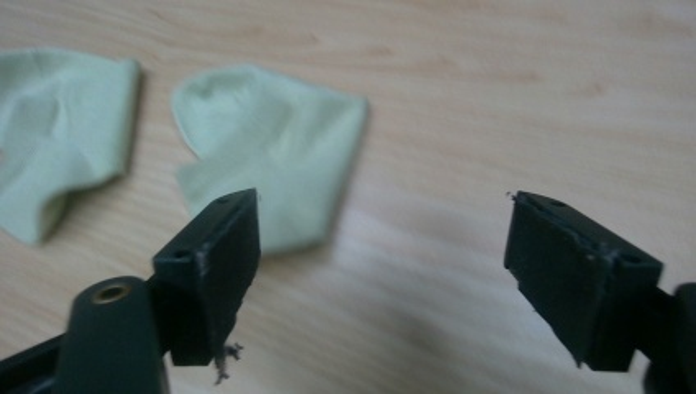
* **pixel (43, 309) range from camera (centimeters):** 15.0
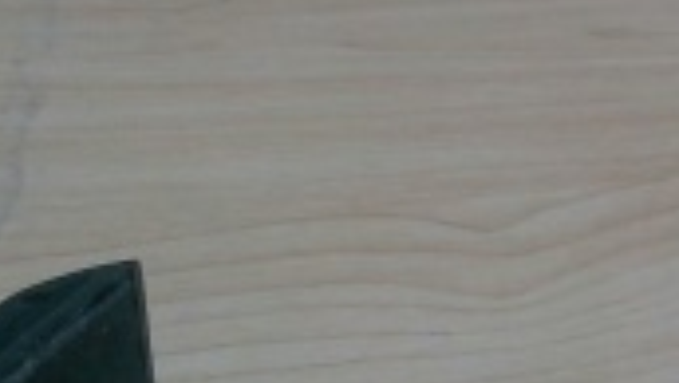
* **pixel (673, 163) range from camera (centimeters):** 24.5
